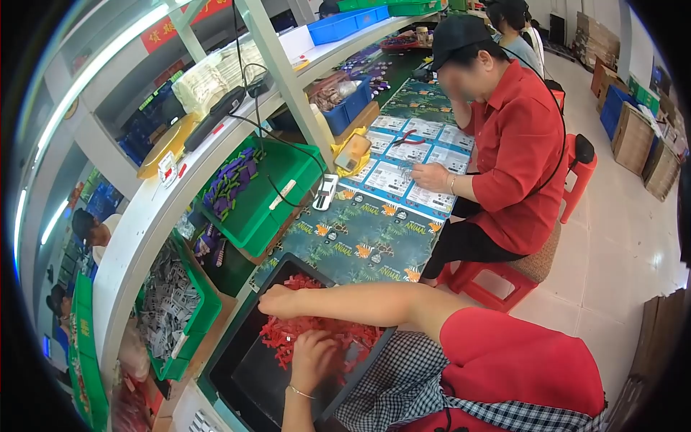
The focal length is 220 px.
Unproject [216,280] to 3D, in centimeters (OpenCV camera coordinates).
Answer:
(-53.3, 26.3, 70.5)

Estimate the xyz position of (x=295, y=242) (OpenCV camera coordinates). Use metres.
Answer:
(-0.176, 0.088, 0.634)

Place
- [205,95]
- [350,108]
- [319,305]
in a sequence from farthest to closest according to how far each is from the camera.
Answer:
[350,108]
[205,95]
[319,305]

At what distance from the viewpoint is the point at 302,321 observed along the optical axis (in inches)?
17.83

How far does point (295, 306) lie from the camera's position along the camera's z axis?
1.265ft

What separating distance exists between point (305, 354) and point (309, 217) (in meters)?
0.412

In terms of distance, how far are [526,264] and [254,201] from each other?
963mm

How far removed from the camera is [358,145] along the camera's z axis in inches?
29.57

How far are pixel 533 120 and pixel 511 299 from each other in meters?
0.767

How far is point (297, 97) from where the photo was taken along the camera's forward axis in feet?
1.661

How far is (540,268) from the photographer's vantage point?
21.36 inches

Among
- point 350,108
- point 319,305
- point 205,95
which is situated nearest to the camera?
point 319,305

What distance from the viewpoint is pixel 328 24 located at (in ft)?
1.995

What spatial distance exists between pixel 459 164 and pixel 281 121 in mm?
718

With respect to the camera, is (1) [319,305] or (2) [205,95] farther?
(2) [205,95]

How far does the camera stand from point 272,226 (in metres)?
0.571

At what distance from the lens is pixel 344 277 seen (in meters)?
0.541

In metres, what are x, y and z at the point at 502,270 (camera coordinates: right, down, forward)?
(0.561, 0.222, 0.688)

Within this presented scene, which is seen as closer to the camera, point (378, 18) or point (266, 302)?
point (266, 302)

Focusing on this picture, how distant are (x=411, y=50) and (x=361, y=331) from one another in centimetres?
178.2

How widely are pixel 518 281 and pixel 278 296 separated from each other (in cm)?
79.6

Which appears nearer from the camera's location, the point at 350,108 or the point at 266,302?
the point at 266,302

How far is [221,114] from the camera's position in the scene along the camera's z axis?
43.6 cm
